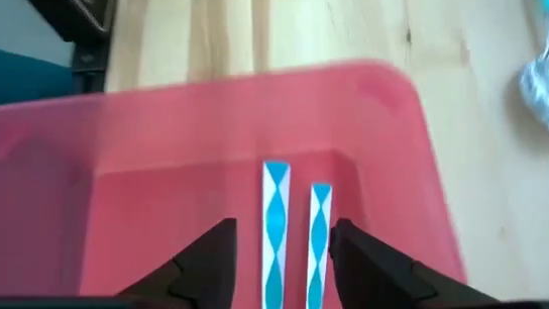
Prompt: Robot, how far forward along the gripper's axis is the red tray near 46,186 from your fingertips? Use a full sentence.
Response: Projected onto the approach axis, the distance from the fingertips to the red tray near 46,186 comes to 5.9 centimetres.

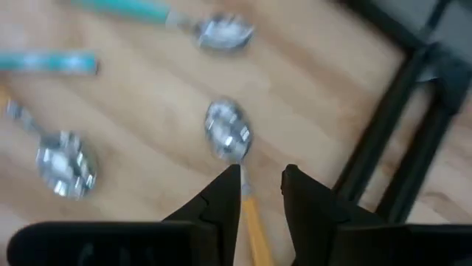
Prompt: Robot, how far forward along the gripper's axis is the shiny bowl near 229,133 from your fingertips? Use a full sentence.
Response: Projected onto the approach axis, the distance from the fingertips to the shiny bowl near 229,133 comes to 12.3 centimetres.

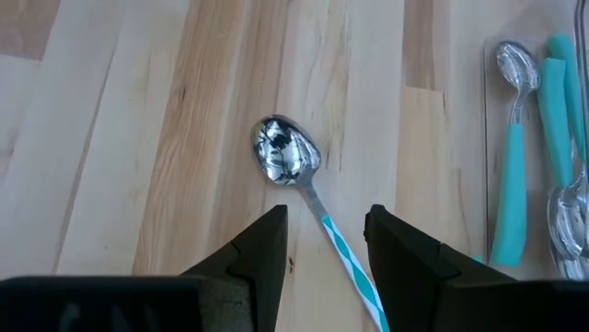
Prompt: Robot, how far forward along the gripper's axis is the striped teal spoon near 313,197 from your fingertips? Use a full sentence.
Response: Projected onto the approach axis, the distance from the fingertips to the striped teal spoon near 313,197 comes to 9.3 centimetres.

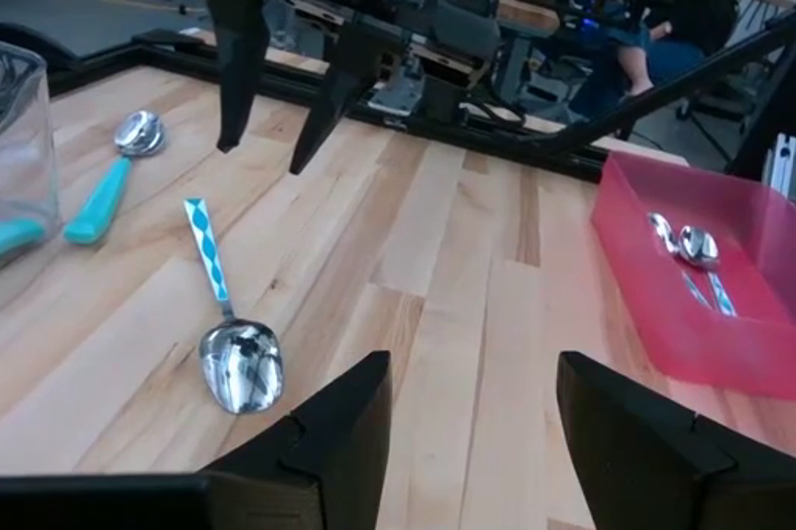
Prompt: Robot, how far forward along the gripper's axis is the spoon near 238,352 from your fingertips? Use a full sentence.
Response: Projected onto the approach axis, the distance from the fingertips to the spoon near 238,352 comes to 15.0 centimetres.

